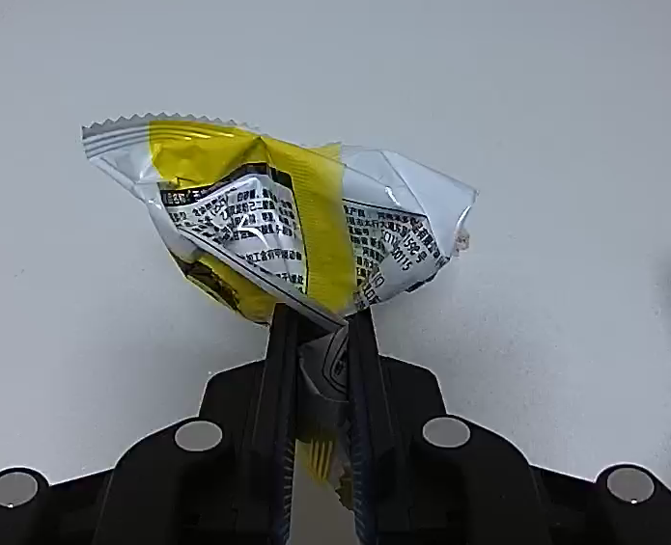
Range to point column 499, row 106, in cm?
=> about 28.9 centimetres
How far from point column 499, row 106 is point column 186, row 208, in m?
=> about 0.218 metres
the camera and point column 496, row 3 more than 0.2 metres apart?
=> yep
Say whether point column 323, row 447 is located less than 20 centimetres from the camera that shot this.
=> yep
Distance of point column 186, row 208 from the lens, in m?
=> about 0.118 metres
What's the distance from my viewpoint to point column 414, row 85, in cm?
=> about 29.3 centimetres
